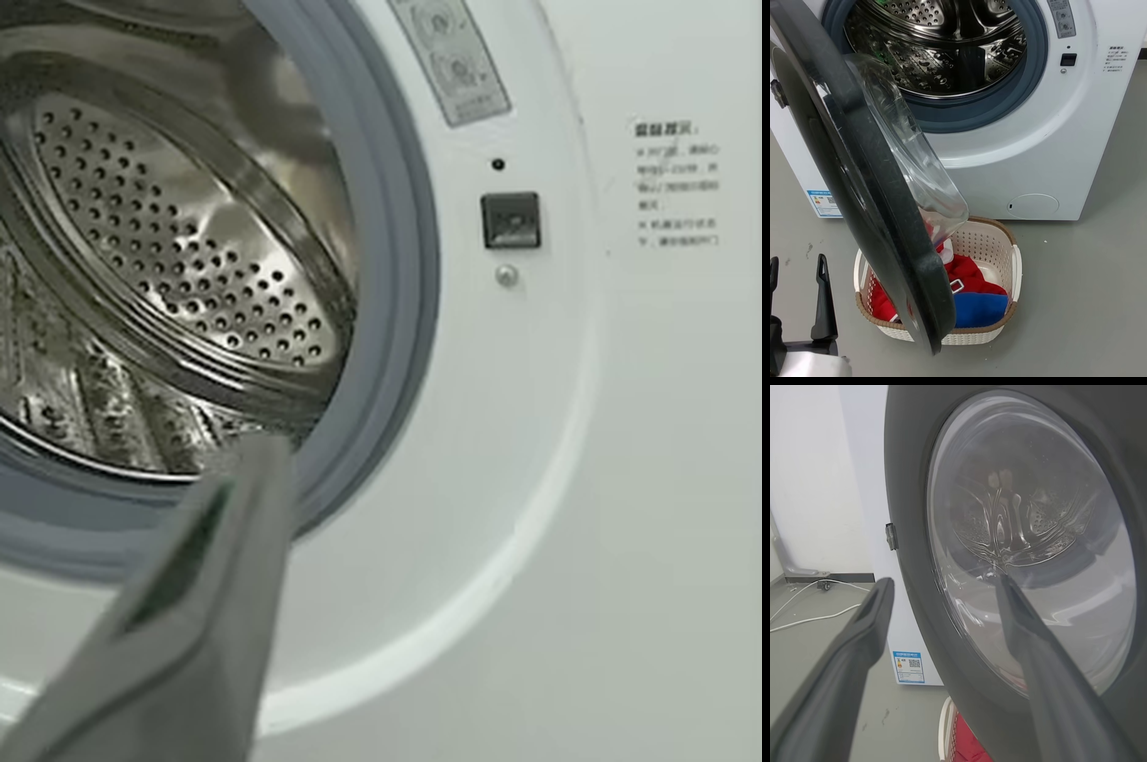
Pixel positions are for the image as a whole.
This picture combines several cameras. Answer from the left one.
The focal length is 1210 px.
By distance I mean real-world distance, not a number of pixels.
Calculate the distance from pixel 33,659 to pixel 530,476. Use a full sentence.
Pixel 33,659 and pixel 530,476 are 28.0 centimeters apart.

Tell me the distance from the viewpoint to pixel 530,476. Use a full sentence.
From where the picture was taken, pixel 530,476 is about 50.6 centimeters away.

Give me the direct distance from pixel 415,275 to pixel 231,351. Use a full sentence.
Measured in 3D, the distance from pixel 415,275 to pixel 231,351 is 48.6 centimeters.

